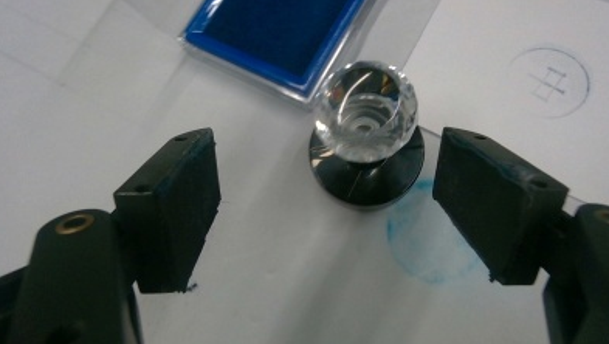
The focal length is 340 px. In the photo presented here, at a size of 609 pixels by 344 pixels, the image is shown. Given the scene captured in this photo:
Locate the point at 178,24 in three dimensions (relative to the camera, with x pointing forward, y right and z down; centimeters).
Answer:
(21.3, -7.9, -9.4)

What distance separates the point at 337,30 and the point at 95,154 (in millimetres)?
157

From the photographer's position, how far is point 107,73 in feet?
0.70

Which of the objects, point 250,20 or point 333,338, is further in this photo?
point 250,20

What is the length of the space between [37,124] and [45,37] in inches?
2.48

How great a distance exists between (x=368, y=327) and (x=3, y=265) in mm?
204

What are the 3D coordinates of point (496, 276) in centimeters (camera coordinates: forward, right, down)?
(8.4, 4.9, 2.7)

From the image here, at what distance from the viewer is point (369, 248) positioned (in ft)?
0.54

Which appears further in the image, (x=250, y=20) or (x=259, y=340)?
(x=250, y=20)

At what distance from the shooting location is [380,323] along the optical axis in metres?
0.16

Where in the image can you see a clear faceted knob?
(364, 103)

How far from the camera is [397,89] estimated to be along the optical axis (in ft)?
0.34

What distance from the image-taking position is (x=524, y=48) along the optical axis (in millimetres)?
175

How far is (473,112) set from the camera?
0.17m

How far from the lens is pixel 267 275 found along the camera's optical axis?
0.17 meters

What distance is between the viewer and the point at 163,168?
0.08 metres

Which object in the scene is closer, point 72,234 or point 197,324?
point 72,234

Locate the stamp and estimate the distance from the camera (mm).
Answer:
[364, 146], 114 mm

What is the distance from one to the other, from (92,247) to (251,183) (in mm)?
117
